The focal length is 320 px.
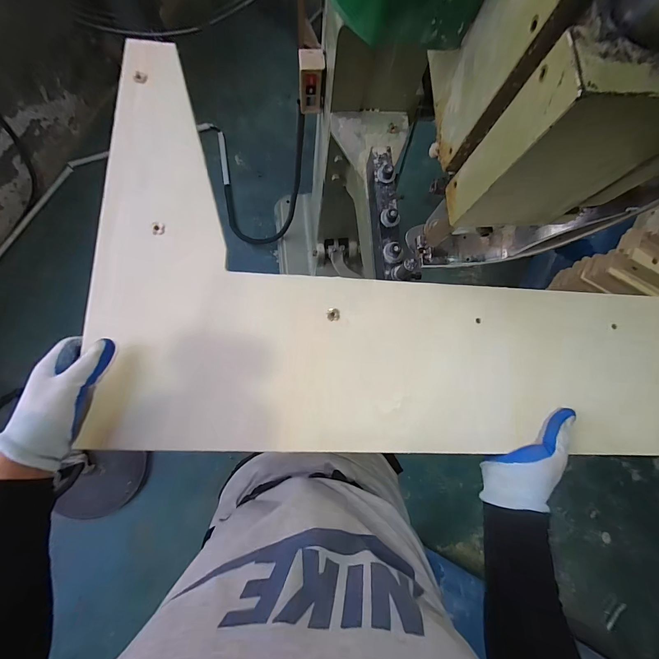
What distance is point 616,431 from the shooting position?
1.456 ft

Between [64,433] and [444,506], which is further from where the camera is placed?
[444,506]

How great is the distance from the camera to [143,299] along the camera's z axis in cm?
39.8

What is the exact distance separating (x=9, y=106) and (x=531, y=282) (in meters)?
2.138

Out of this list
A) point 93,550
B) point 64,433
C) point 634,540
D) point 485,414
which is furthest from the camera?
point 634,540

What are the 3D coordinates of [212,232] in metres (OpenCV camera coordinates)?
(-0.150, -0.125, 0.416)

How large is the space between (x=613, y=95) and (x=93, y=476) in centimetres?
161.0

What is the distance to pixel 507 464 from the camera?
41.4 centimetres

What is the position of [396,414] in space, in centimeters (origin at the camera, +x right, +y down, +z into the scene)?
(8.6, 10.9, 41.3)

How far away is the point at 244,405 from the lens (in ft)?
1.300

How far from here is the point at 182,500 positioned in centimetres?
131.4

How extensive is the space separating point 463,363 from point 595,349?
190 mm

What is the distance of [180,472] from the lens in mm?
1305

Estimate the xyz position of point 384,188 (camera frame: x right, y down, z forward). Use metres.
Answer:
(0.096, -0.244, 0.560)

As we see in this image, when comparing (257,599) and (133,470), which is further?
(133,470)

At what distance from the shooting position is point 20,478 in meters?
0.316

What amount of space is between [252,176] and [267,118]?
0.277m

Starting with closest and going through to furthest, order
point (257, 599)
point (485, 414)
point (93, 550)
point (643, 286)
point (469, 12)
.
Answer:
point (469, 12)
point (257, 599)
point (485, 414)
point (643, 286)
point (93, 550)

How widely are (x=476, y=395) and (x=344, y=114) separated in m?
0.578

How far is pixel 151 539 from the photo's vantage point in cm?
129.2

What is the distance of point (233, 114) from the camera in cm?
147.9

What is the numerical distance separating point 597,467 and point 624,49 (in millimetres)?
1844
